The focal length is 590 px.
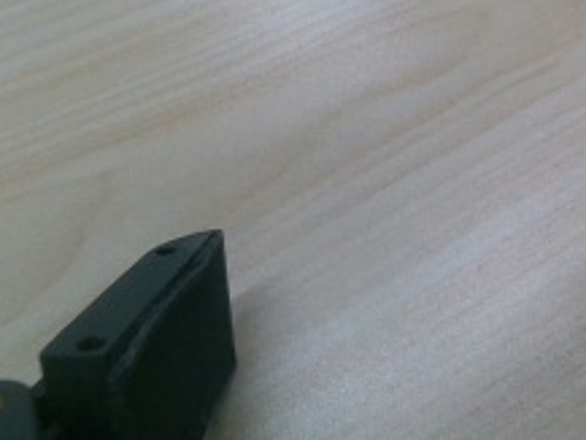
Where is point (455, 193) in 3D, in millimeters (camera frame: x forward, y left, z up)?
(119, -34, 6)

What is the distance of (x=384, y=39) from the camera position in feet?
0.474

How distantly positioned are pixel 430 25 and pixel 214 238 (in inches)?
3.42

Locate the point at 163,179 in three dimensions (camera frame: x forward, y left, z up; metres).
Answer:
(0.131, 0.027, 0.009)

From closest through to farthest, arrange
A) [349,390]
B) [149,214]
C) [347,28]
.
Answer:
[349,390] → [149,214] → [347,28]

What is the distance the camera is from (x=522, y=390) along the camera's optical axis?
3.83 inches

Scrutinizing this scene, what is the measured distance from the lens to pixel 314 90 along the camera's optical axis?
13.9 centimetres

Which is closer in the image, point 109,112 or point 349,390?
point 349,390

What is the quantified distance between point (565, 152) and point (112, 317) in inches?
3.82

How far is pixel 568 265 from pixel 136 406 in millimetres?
82

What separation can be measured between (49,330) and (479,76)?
0.106 m

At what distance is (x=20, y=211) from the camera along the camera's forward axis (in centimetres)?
13.2

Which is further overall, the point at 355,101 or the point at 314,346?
the point at 355,101

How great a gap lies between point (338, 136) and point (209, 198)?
31 millimetres

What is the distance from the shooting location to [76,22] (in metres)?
0.160

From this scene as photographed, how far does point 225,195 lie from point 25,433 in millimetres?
73

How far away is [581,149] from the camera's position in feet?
0.395

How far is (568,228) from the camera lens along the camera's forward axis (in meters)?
0.111

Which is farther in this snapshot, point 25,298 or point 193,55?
point 193,55

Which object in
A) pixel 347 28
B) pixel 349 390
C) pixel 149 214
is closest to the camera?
pixel 349 390

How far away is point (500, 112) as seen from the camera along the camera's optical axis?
12.8cm

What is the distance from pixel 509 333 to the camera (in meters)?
0.103

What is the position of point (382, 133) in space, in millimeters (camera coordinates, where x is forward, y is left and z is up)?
(130, -20, 19)
